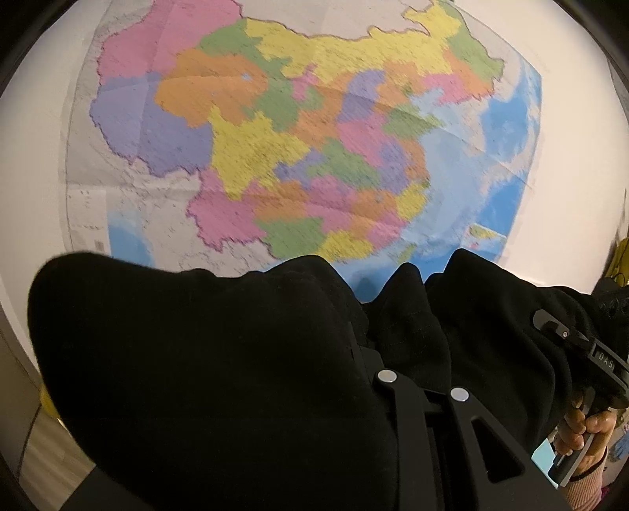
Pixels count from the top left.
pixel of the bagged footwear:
not in frame
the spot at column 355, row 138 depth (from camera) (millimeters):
284
